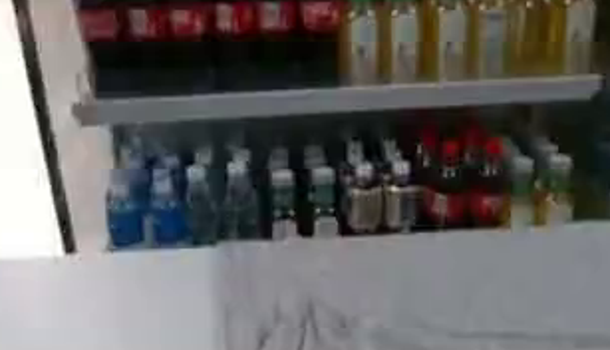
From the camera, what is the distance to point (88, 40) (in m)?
1.099

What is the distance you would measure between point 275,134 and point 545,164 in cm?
52.0

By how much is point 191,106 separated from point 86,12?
0.220 meters

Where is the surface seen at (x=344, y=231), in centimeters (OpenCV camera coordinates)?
(7.4, 10.9, 123.6)

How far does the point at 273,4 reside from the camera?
109.6 centimetres

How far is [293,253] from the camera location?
38.7 centimetres

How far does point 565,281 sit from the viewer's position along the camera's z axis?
0.347 metres

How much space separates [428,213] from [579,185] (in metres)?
0.284

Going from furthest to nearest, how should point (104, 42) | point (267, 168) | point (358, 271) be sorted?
1. point (267, 168)
2. point (104, 42)
3. point (358, 271)

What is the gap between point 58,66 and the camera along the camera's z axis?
113.5 cm

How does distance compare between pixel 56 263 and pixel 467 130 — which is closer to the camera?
pixel 56 263

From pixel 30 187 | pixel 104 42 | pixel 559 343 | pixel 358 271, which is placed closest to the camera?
pixel 559 343

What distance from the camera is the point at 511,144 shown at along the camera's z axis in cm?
130.2

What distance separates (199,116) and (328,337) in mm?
851

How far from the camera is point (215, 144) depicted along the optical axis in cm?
131.0

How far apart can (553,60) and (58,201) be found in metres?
0.861

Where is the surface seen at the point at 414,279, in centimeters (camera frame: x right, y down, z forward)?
(5.9, 5.7, 35.3)

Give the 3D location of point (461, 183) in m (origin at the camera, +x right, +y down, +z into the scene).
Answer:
(0.282, 0.019, 1.194)

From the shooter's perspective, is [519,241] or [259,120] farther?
[259,120]

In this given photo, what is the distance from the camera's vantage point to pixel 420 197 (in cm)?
120.7

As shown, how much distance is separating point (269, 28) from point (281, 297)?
0.825 meters

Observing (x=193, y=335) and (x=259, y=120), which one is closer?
(x=193, y=335)

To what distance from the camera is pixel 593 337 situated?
0.972 feet
